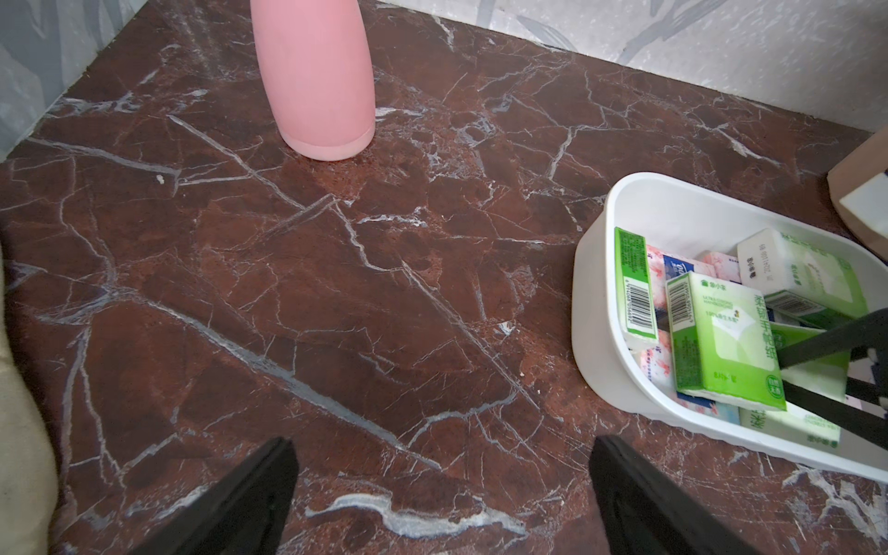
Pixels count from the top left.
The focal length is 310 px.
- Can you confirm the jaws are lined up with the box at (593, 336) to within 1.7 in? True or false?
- false
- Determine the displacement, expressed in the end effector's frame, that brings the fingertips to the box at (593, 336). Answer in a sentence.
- Measured from the fingertips in the tool frame, the box at (593, 336) lies 96 mm to the right, 34 mm down and 97 mm forward.
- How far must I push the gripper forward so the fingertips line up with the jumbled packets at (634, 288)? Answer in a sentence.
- The approach depth from the fingertips to the jumbled packets at (634, 288) is about 113 mm.
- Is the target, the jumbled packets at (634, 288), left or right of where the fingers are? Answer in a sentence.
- In the photo, the jumbled packets at (634, 288) is found to the right of the gripper.
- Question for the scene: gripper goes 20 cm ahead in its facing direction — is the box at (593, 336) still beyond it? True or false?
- false
